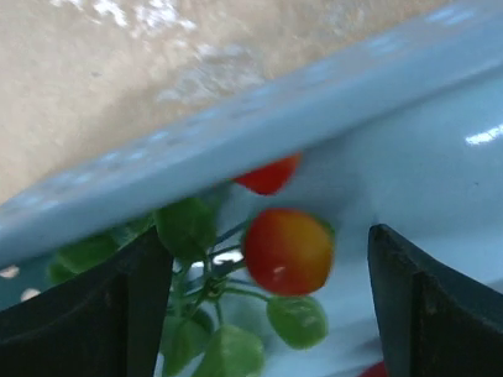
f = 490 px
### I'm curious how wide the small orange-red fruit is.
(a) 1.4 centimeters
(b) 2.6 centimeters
b

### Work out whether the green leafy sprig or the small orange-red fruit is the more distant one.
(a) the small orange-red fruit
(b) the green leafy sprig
b

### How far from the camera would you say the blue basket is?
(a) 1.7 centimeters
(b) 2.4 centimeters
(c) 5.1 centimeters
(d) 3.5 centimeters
c

